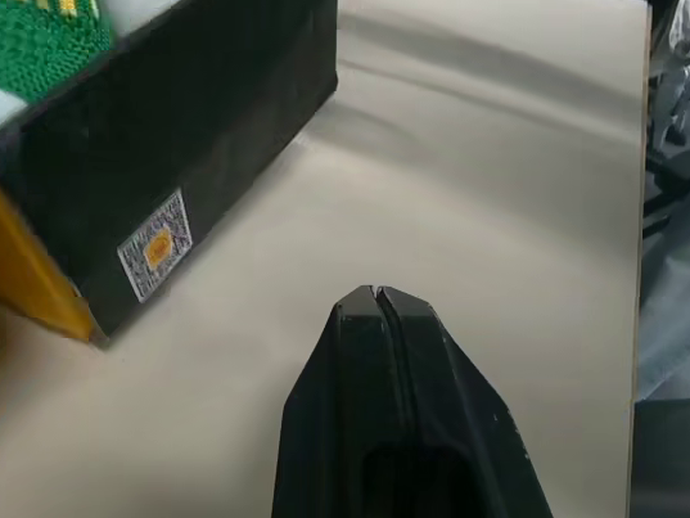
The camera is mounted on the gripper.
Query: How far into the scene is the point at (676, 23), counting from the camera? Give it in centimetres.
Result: ~84 centimetres
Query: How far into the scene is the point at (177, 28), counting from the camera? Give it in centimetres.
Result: ~12 centimetres
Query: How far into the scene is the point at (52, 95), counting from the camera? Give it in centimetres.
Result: ~10 centimetres
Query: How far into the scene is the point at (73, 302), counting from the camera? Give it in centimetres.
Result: ~13 centimetres
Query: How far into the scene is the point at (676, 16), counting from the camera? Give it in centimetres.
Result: ~84 centimetres
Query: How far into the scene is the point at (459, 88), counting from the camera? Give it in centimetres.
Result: ~29 centimetres
